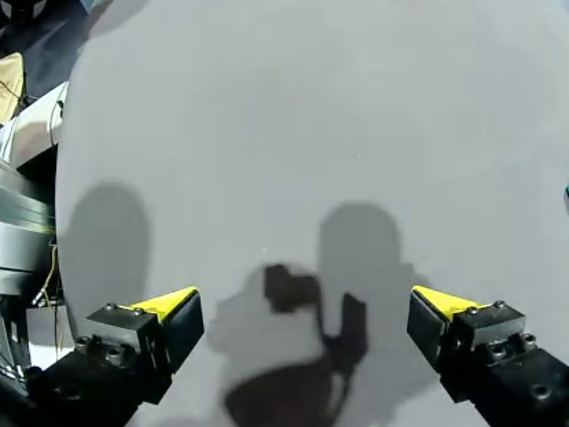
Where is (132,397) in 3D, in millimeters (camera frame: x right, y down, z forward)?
(-39, 47, 55)

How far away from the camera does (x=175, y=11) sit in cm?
32.7

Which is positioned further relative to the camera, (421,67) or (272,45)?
(272,45)

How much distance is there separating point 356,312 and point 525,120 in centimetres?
29.8

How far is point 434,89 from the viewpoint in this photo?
0.871 ft

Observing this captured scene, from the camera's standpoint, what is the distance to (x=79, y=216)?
279 mm

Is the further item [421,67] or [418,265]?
[421,67]

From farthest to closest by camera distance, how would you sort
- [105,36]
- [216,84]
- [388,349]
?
[105,36]
[216,84]
[388,349]

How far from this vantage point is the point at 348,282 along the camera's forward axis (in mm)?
240

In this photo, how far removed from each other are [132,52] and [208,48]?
0.122 m

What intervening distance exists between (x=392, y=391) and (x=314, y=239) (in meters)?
0.162

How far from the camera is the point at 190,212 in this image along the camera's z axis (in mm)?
266

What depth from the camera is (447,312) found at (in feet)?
0.272

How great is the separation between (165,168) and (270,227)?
0.409 ft

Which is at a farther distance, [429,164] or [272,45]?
[272,45]

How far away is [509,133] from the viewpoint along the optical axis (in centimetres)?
24.7

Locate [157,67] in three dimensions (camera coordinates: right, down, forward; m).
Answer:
(-0.163, -0.177, 0.306)

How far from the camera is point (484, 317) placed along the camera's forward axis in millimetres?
68

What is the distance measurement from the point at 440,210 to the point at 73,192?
40.4 cm

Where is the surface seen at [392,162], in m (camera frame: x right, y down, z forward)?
(0.101, -0.047, 0.256)

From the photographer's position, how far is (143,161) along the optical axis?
0.282 m

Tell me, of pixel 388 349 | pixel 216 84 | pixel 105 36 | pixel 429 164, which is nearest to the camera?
pixel 388 349

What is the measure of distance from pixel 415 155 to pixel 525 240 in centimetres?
15.4
